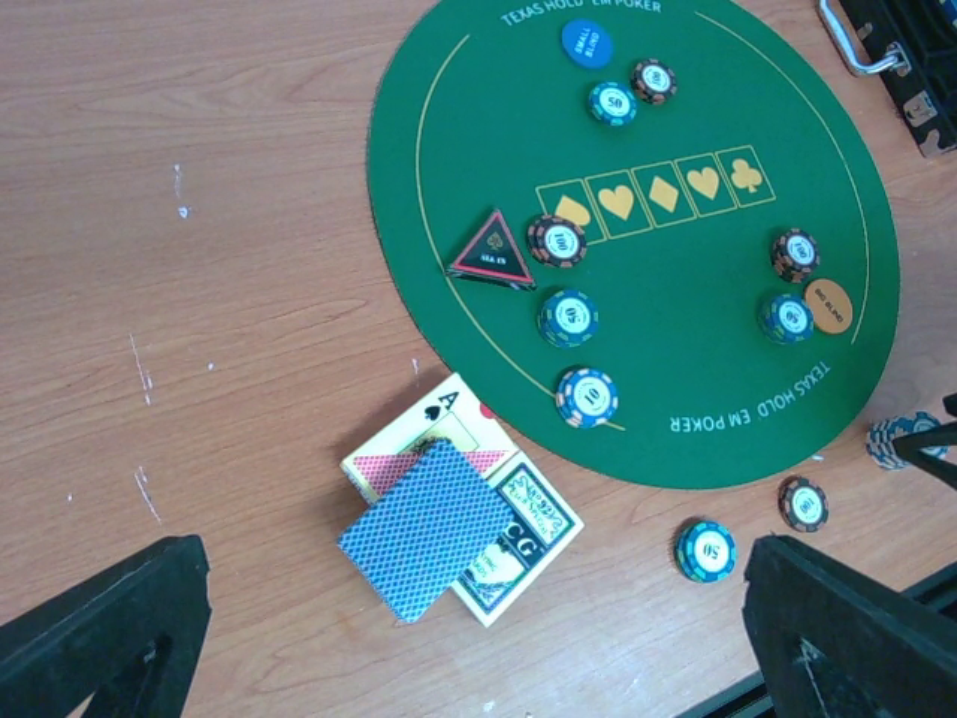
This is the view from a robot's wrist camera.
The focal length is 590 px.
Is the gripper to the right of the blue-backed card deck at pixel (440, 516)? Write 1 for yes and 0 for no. 1
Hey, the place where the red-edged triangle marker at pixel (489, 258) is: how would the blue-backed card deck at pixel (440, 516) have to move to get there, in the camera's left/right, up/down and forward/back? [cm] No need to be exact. 3 centimeters right, 16 centimeters up, 8 centimeters forward
